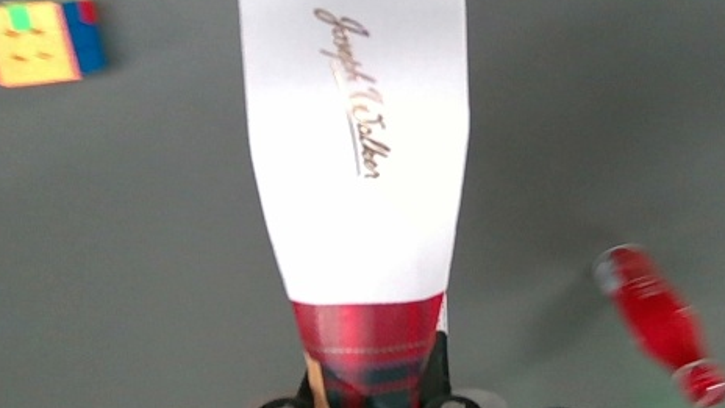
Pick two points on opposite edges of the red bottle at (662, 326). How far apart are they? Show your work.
Actual size ≈ 5.2 cm
Edges: (641, 344), (688, 306)
Apparent size = √((688 − 641)² + (344 − 306)²) = 60 px
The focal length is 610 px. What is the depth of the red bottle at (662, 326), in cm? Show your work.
Distance from the camera = focal length × actual size ÷ apparent size = 610 × 5.2 ÷ 60 = 52.9 cm
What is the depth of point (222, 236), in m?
0.561
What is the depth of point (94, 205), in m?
0.538
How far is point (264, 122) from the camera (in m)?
0.111
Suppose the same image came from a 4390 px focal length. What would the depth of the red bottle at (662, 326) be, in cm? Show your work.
Distance from the camera = focal length × actual size ÷ apparent size = 4390 × 5.2 ÷ 60 = 380.5 cm
